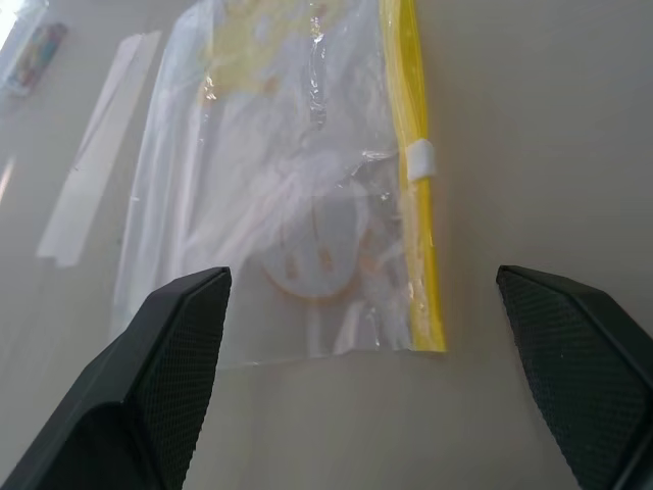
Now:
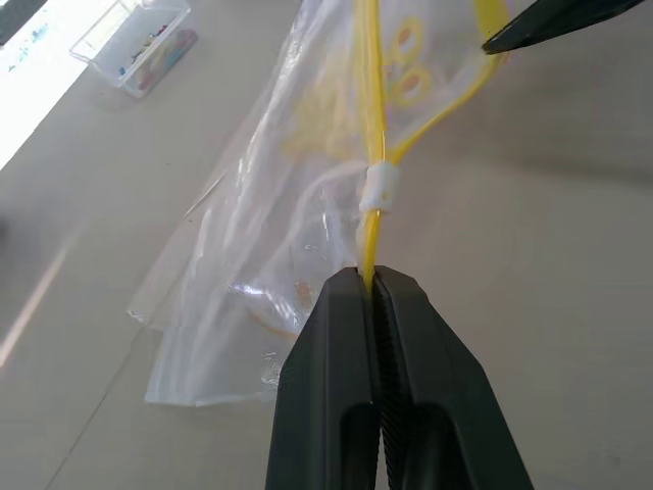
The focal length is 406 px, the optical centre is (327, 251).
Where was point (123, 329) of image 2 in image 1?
[36, 269]
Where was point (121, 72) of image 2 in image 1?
[5, 78]
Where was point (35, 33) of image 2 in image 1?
out of view
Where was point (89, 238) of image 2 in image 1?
[1, 220]
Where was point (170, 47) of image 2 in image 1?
[43, 42]
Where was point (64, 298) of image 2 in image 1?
out of view
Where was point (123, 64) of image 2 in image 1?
[6, 71]
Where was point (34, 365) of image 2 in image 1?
out of view
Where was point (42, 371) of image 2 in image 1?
out of view
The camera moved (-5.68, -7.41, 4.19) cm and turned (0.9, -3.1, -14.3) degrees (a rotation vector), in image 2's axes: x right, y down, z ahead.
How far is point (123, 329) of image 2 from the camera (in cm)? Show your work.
Match in image 1: (36, 269)
Lens distortion: small
With the camera's turn undone = (36, 269) rotated by (-0.9, 3.1, 14.3) degrees = (72, 207)
Shift in y = 207 - 329 = -122 px
Pixels from centre = 207 - 251 = -44 px
Depth = (focal length × move down - pixels from centre × move ahead) / shift = (406 × (-7.41) - (-44) × 4.19) / (-122) = (-3008.46 - (-184.36)) / (-122) = -2824.1 / (-122) = 23.1 cm
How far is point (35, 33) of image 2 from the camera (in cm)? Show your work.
Match in image 1: out of view, so can't triangulate
Depth ≈ 64.6 cm
